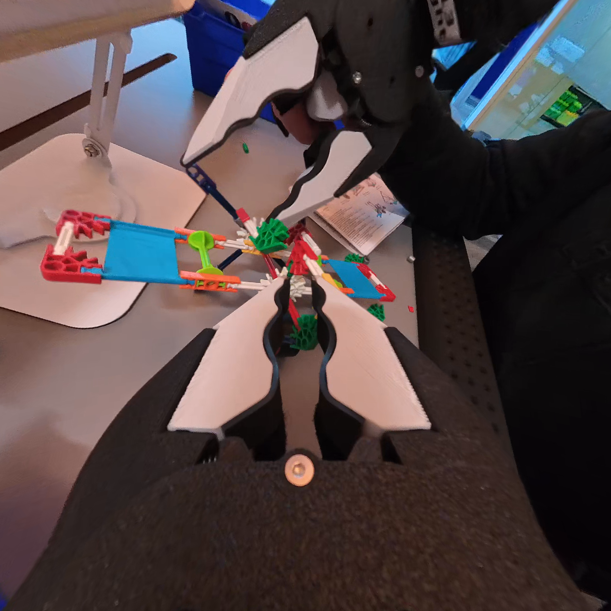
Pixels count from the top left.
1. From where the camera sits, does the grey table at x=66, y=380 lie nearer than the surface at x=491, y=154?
yep
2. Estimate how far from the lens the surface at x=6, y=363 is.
Close to 18.2 cm.
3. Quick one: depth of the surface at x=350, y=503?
Somewhere near 4.6 cm.
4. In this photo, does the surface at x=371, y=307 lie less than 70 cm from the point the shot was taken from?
yep
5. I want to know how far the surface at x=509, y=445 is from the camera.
About 26.4 cm from the camera.
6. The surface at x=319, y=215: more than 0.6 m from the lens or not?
nope
